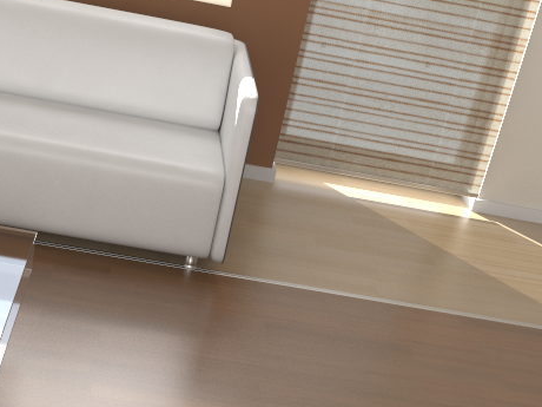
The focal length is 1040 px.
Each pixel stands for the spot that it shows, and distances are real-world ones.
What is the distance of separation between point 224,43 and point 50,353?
63.0 inches

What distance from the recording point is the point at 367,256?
4193 millimetres

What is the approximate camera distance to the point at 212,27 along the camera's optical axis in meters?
4.56

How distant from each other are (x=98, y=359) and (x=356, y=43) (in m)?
2.27

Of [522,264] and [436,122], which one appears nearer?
[522,264]

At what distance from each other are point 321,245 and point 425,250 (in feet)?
1.60

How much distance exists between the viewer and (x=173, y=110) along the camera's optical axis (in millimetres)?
4014

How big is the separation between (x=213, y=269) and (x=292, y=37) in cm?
131

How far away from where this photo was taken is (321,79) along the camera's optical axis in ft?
15.6

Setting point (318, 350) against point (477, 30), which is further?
point (477, 30)

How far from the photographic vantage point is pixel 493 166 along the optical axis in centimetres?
499

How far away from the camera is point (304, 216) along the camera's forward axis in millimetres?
4474

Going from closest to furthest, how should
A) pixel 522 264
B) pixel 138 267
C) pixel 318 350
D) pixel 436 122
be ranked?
pixel 318 350
pixel 138 267
pixel 522 264
pixel 436 122

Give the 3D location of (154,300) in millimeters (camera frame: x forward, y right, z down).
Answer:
(3405, -381, 317)

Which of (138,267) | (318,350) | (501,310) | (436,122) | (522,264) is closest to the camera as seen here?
(318,350)

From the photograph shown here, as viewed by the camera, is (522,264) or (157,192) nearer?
(157,192)

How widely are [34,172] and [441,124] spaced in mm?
2115

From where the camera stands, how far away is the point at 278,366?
317 centimetres

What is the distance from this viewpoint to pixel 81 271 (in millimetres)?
3486

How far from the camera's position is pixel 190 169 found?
11.6 ft

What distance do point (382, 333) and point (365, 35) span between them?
1643 mm

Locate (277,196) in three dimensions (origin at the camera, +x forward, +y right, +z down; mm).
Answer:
(4641, 27, -29)

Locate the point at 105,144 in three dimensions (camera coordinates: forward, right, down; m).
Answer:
(3.57, -0.57, -0.20)
